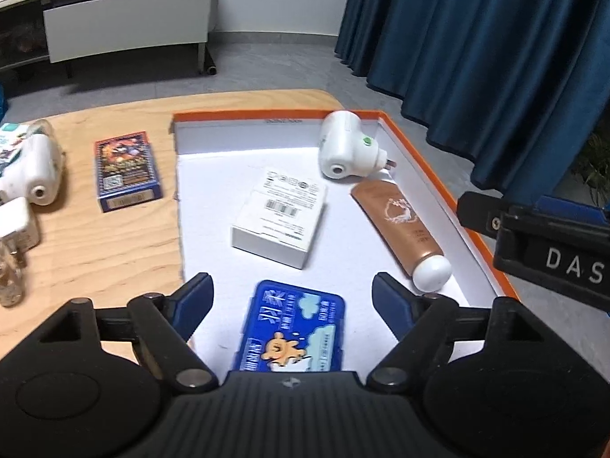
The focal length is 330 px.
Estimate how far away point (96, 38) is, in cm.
91.7
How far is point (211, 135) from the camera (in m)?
0.324
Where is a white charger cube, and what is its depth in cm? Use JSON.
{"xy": [14, 220], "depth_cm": 20.4}
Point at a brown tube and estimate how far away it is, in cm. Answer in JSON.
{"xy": [380, 198], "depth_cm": 30.6}
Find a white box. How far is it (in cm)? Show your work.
Location: (276, 224)
Opposite edges: (245, 204), (316, 227)
Size in the image = √((316 − 245)² + (227 − 204)²) = 75 px
Real size ≈ 5.8 cm
Depth = focal length × real size ÷ size in the image = 330 × 5.8 ÷ 75 = 25.5 cm
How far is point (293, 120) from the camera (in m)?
0.342
